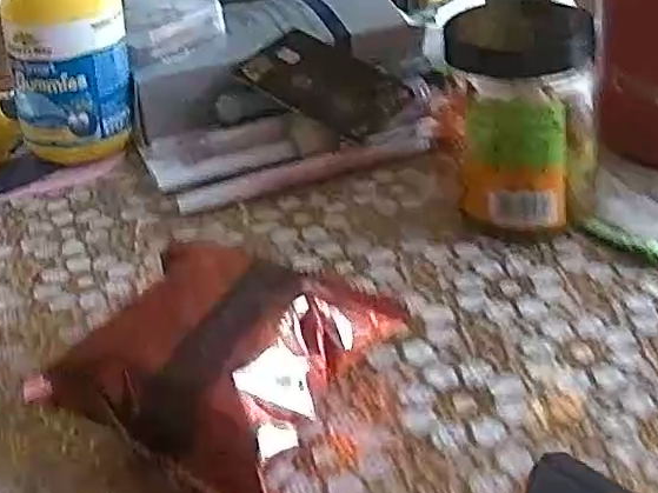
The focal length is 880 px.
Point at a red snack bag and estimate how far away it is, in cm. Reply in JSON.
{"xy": [231, 373], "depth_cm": 23.3}
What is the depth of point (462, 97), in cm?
32.5
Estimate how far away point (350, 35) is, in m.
0.45
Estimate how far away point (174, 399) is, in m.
0.23
